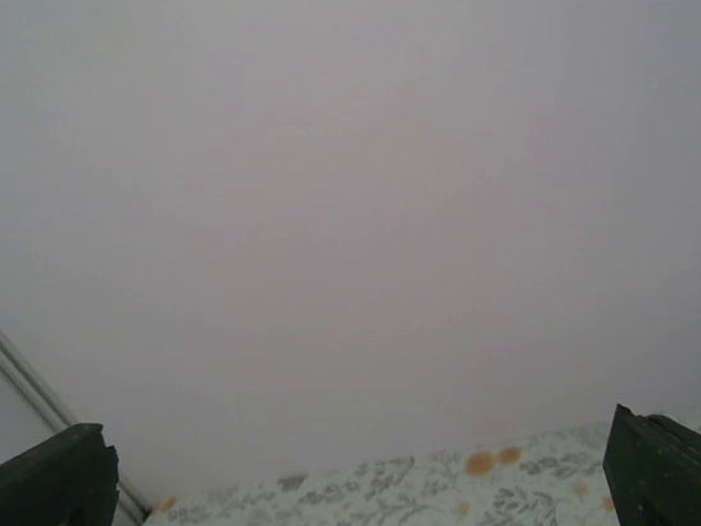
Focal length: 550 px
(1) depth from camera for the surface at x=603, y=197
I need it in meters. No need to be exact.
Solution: around 0.53 m
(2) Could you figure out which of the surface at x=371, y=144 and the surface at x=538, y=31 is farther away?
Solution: the surface at x=371, y=144
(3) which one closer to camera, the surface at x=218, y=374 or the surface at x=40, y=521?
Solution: the surface at x=40, y=521
